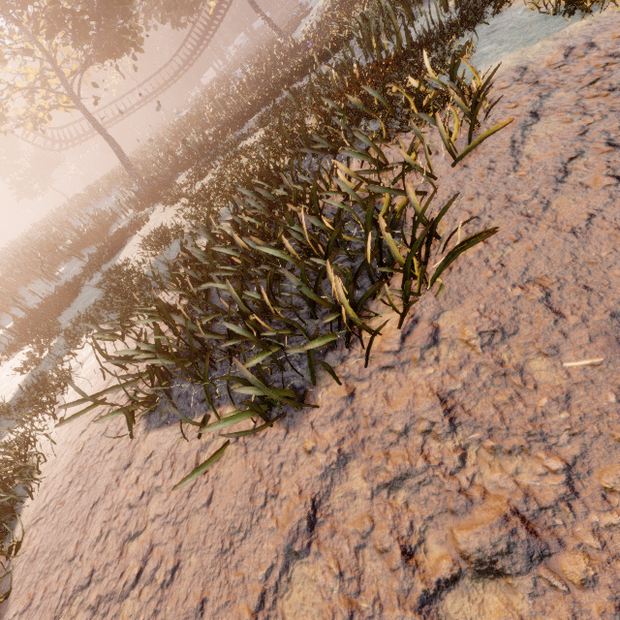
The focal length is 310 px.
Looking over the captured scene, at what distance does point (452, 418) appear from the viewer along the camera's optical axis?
212 cm

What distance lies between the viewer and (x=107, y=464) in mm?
4090

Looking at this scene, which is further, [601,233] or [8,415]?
[8,415]

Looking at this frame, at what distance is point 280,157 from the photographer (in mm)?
8984

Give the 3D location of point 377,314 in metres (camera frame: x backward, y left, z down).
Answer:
(-3.04, -0.66, 0.04)

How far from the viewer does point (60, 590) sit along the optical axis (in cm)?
314

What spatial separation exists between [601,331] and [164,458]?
4145 millimetres

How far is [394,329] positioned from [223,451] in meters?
1.98

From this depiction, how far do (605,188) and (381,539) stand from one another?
3.25 meters

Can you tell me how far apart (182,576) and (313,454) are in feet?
4.72

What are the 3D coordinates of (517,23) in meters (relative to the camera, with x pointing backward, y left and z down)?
(-5.82, -3.90, -5.38)

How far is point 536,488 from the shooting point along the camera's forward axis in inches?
65.8

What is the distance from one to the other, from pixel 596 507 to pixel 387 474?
107 centimetres

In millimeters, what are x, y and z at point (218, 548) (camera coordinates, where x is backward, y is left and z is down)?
(-2486, 734, 1915)

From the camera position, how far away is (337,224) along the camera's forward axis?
471 centimetres

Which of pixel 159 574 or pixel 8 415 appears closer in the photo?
pixel 159 574

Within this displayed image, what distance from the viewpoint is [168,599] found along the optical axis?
2.46 metres

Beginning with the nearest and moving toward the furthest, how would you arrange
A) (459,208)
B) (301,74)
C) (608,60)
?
(459,208) < (608,60) < (301,74)

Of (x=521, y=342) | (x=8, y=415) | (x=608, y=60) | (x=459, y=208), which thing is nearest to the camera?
(x=521, y=342)

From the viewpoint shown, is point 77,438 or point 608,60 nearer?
point 608,60

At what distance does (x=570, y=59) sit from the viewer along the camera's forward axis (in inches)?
170

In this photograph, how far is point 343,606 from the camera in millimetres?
1824

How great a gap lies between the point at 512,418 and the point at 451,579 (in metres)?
0.95
